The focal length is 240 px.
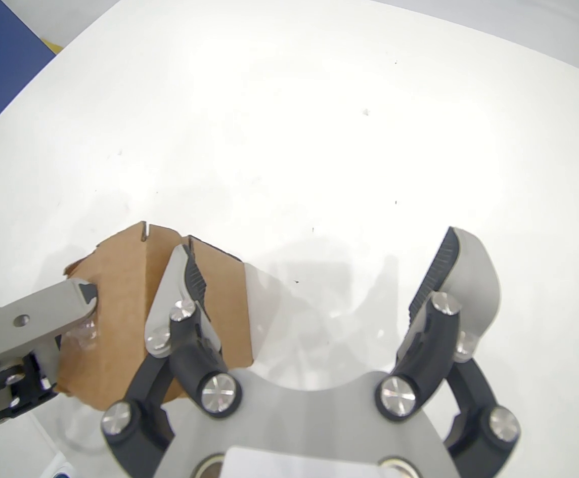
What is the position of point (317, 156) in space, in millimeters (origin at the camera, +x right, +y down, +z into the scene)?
(30, -82, 235)

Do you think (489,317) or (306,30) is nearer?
(489,317)

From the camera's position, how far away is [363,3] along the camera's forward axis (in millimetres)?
292

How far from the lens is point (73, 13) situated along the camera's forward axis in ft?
6.002

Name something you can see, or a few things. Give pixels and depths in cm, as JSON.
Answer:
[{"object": "carton", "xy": [120, 289], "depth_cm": 11.7}]

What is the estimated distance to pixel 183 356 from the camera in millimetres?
71

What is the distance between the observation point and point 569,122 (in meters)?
0.202

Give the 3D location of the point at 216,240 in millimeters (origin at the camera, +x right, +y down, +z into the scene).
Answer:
(-64, 1, 224)

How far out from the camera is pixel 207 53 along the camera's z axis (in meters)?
0.310

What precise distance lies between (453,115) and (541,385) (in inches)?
9.34

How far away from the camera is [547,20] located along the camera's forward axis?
103.2 centimetres

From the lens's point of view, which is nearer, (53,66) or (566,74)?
(566,74)

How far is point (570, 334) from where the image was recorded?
0.157 m

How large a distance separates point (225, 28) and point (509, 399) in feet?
1.631

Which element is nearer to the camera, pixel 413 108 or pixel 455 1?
pixel 413 108

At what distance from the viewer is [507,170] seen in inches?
7.89

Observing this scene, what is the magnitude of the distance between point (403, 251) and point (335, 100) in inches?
6.88

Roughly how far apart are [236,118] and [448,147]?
0.219m
